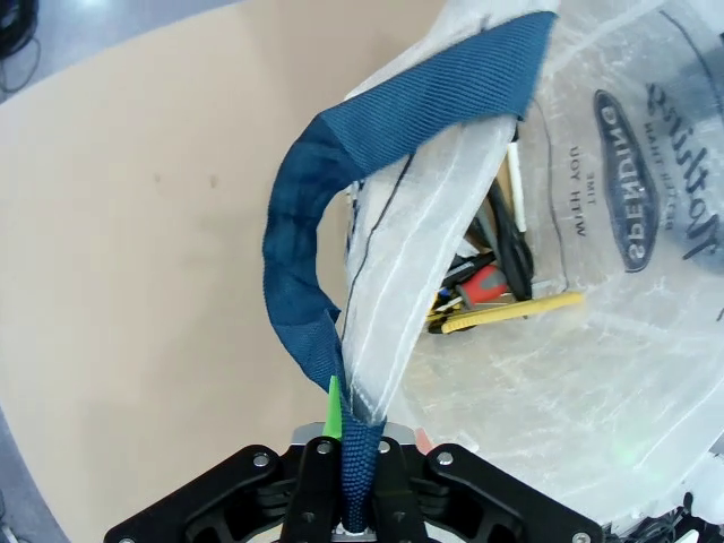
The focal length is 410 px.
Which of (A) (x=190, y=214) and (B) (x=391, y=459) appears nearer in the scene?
(B) (x=391, y=459)

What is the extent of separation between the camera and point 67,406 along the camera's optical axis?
0.37 meters

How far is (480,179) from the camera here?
0.349 ft

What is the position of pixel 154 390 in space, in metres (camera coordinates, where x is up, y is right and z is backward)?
(-0.104, -0.229, -0.385)

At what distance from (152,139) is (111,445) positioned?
1.115 ft

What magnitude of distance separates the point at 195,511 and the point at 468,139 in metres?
0.12

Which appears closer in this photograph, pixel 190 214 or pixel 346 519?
pixel 346 519

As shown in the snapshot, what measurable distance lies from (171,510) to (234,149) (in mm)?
365

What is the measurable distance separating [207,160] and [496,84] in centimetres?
34.5

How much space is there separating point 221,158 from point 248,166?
0.097ft

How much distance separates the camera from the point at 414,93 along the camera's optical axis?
0.11 metres

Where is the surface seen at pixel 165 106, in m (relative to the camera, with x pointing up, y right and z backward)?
(0.192, -0.211, -0.355)

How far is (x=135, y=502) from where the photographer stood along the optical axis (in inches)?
15.36

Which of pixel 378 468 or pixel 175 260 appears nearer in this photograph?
pixel 378 468

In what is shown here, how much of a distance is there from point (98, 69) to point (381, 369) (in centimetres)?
46.3

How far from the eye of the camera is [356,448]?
10.2 cm

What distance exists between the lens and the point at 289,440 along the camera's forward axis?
413 mm

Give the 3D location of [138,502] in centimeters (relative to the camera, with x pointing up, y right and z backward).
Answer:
(-25.2, -27.8, -39.1)

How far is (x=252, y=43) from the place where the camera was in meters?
0.36

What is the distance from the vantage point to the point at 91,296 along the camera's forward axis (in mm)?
364

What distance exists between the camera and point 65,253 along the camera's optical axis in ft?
1.16
